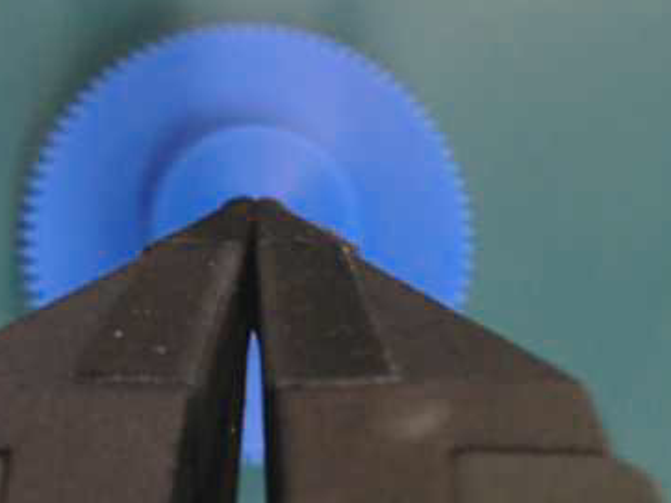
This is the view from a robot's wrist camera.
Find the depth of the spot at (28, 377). 97 millimetres
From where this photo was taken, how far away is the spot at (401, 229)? 328 millimetres
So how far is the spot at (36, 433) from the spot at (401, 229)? 242 millimetres
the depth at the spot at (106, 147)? 318 millimetres
